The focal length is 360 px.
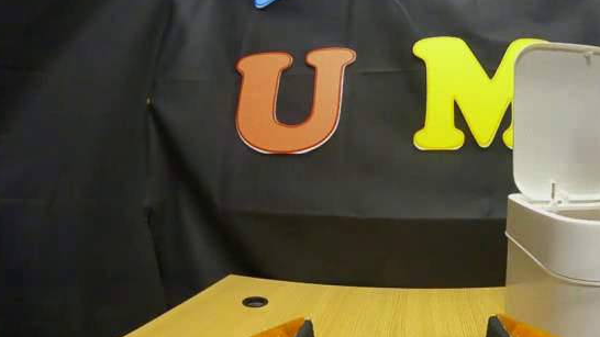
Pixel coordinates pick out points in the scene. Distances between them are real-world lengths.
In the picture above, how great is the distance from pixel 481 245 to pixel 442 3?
657mm

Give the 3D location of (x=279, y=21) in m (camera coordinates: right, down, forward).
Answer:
(-0.078, -0.436, 0.862)

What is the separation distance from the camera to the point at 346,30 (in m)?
0.80

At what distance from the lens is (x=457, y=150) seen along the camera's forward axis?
70.0cm

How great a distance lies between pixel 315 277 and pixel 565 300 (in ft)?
2.21

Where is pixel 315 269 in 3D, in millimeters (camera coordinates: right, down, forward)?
(28, 269, 802)

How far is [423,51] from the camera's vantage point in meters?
0.72

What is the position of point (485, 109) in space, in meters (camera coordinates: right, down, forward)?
(0.394, -0.153, 0.676)

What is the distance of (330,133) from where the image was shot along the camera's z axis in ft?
2.63

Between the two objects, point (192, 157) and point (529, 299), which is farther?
point (192, 157)

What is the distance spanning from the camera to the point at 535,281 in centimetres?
21.9

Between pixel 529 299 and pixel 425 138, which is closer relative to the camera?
pixel 529 299

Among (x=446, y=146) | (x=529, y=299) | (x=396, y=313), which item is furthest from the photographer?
(x=446, y=146)

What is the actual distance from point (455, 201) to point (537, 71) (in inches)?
17.91

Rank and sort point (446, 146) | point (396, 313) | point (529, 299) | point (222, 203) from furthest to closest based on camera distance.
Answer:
point (222, 203) → point (446, 146) → point (396, 313) → point (529, 299)

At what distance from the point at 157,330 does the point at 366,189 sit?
541 millimetres

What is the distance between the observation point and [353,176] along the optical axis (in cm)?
77.4

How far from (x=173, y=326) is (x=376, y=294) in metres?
0.41

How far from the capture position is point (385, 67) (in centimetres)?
76.5

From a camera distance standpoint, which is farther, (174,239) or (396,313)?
(174,239)

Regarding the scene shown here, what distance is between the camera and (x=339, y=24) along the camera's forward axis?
2.655 feet

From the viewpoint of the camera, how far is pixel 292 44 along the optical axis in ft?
2.78

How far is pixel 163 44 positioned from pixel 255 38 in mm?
283
